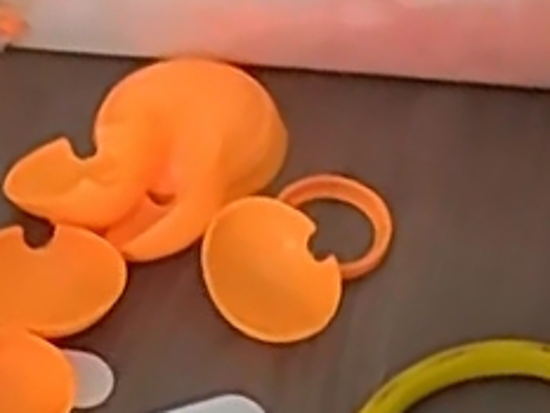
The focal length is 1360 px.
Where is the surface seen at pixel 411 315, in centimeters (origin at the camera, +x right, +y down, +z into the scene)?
(3.8, 3.0, 37.4)

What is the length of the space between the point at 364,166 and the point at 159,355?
9.0 cm

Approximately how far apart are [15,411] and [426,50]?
0.167m

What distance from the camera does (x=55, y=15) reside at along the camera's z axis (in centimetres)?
41.8

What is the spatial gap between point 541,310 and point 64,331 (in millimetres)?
132

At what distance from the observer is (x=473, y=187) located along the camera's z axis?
407 millimetres

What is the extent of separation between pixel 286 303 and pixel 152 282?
0.037 m

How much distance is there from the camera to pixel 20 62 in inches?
16.97

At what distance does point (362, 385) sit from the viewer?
361mm

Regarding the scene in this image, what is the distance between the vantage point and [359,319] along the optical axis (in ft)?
1.216

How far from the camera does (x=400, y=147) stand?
0.413 metres

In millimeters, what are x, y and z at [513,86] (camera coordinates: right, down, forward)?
(75, -37, 431)

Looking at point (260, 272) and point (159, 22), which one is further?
point (159, 22)

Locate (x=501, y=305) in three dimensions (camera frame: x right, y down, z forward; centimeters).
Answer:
(6.3, 2.8, 37.8)

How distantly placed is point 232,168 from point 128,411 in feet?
0.253

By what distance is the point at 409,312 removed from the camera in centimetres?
37.4

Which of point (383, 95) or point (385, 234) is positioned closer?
point (385, 234)

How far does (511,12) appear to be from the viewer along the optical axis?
39.2cm

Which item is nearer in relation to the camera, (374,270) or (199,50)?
(374,270)

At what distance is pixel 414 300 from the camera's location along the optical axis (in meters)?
0.377

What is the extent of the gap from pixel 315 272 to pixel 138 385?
0.059 metres
